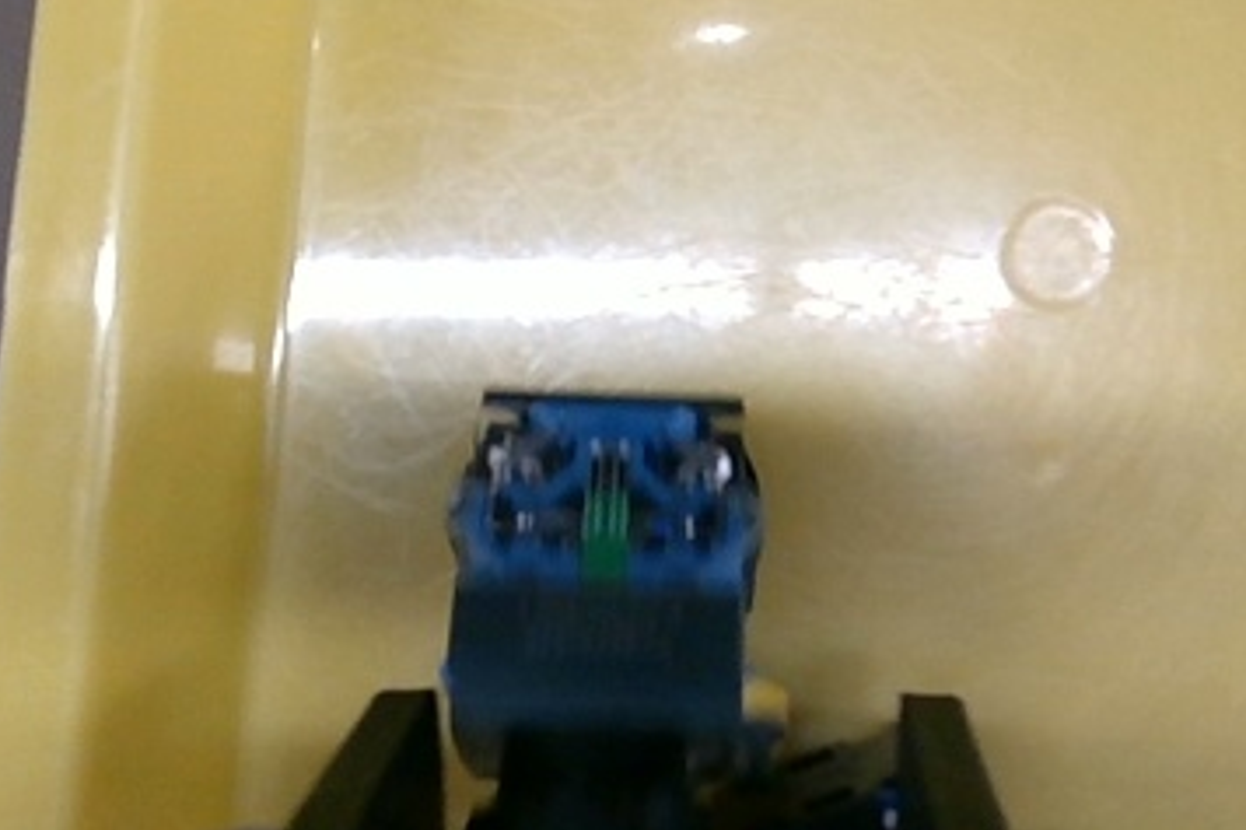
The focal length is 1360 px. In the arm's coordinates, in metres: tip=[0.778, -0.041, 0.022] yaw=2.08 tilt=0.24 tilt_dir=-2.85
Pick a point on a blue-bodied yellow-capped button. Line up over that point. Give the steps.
Blue-bodied yellow-capped button: at (600, 572)
Spot straight below the gripper: (675, 772)
Gap right in the picture ≈ -0.009 m
Gap up in the picture ≈ 0.025 m
Picture right, in the arm's axes = (cos(yaw), sin(yaw)) = (cos(2.08), sin(2.08)) = (-0.487, 0.873)
Picture up, in the arm's axes = (-sin(yaw), cos(yaw)) = (-0.873, -0.487)
Move = gap right × picture right + gap up × picture up = -0.009 × (-0.487, 0.873) + 0.025 × (-0.873, -0.487) = (-0.017, -0.020) m
Target = tip + move = (0.778, -0.041) + (-0.017, -0.020) = (0.761, -0.061) m
Distance to move = √((-0.017)² + (-0.020)²) = 0.026 m
Lined up already (within 0.02 m)? 0.026 ≥ 0.02, so no
